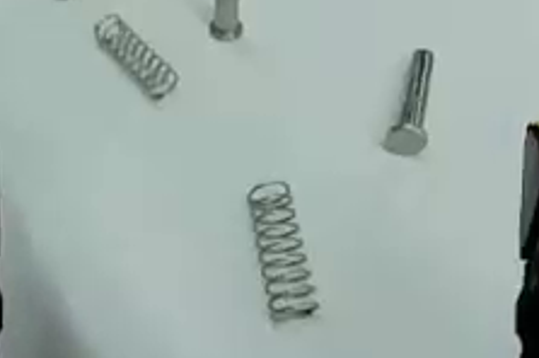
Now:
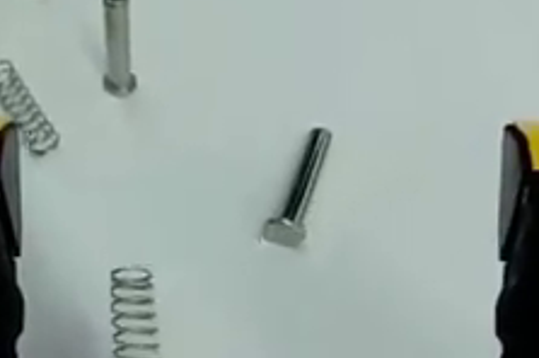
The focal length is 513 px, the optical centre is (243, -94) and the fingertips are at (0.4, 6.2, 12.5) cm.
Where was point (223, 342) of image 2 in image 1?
[365, 248]
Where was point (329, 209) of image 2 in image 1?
[439, 121]
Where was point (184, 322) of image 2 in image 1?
[327, 236]
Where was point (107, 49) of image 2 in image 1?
out of view
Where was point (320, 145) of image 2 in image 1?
[425, 63]
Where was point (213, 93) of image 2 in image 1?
[316, 30]
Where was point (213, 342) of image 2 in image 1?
[356, 249]
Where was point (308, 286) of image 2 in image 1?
[429, 191]
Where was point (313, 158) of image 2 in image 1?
[420, 74]
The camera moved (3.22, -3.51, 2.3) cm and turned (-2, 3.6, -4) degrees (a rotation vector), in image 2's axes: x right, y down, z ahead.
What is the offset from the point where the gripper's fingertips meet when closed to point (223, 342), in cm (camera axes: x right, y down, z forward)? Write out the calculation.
In image 1: (365, 248)
Lens distortion: too large to triangulate
Estimated depth ≈ 13.1 cm
Right of the camera ≈ -0.7 cm
Down from the camera ≈ 15.3 cm
Offset = (right, down, depth) - fingertips = (-0.7, 15.3, 13.1) - (0.4, 6.2, 12.5) = (-1.1, 9.1, 0.6) cm
Would closing now pinch that exact spot? no
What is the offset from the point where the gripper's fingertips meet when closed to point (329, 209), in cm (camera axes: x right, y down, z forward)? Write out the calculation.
In image 1: (439, 121)
Lens distortion: too large to triangulate
Estimated depth ≈ 19.0 cm
Right of the camera ≈ 3.7 cm
Down from the camera ≈ 13.0 cm
Offset = (right, down, depth) - fingertips = (3.7, 13.0, 19.0) - (0.4, 6.2, 12.5) = (3.3, 6.8, 6.5) cm
Would closing now pinch that exact spot? no
